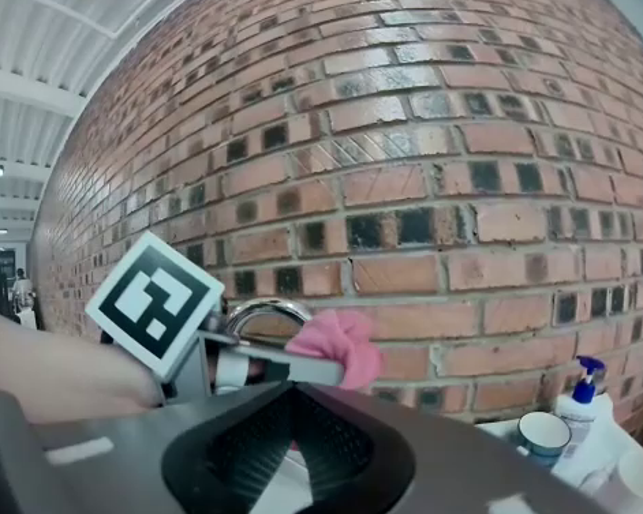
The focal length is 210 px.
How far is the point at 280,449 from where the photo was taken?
79 mm

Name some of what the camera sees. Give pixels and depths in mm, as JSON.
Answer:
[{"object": "faucet", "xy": [265, 310], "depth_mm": 216}]

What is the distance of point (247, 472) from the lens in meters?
0.05

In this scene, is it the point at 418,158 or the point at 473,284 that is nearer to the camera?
the point at 473,284

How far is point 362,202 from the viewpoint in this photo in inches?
11.08

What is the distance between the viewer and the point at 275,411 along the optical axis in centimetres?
7.9

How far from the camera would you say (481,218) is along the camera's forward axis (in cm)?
24.0

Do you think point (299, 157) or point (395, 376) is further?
point (299, 157)

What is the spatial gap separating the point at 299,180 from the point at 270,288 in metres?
0.17

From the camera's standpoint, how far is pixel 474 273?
9.44 inches

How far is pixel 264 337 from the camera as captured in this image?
0.31 meters

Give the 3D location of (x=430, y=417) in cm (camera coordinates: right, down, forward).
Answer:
(4.5, 6.2, 6.3)

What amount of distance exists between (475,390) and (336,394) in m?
0.28

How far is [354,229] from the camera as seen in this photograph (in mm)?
283

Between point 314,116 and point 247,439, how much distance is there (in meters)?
0.39

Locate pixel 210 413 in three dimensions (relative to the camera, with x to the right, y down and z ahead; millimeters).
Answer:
(-42, 60, 58)

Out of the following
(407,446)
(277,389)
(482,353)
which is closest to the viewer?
(407,446)

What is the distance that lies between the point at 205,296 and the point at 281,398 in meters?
0.07
